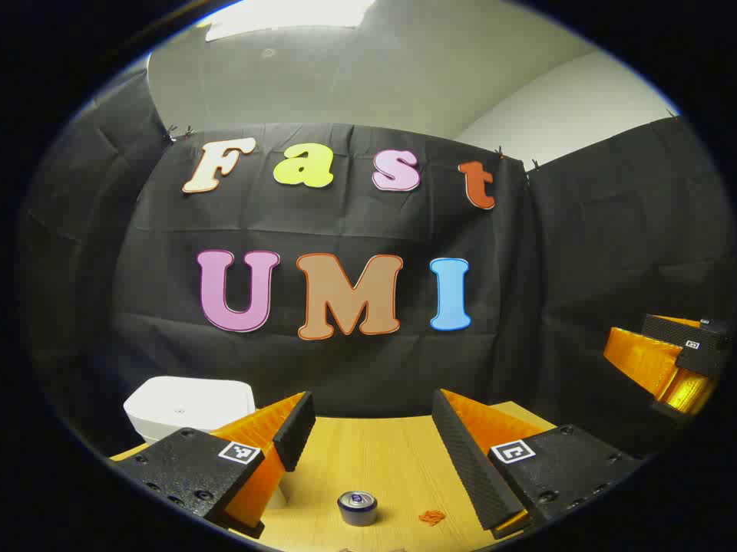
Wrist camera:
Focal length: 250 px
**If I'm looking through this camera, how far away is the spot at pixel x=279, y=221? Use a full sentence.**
Along the camera's viewing axis, the spot at pixel x=279, y=221 is 74.2 centimetres out.

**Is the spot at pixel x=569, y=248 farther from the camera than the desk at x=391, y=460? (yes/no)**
yes

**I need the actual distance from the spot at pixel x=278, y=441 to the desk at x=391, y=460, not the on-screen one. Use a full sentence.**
Taking depth into account, the spot at pixel x=278, y=441 and the desk at x=391, y=460 are 55.1 centimetres apart.

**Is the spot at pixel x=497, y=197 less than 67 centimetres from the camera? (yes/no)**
no

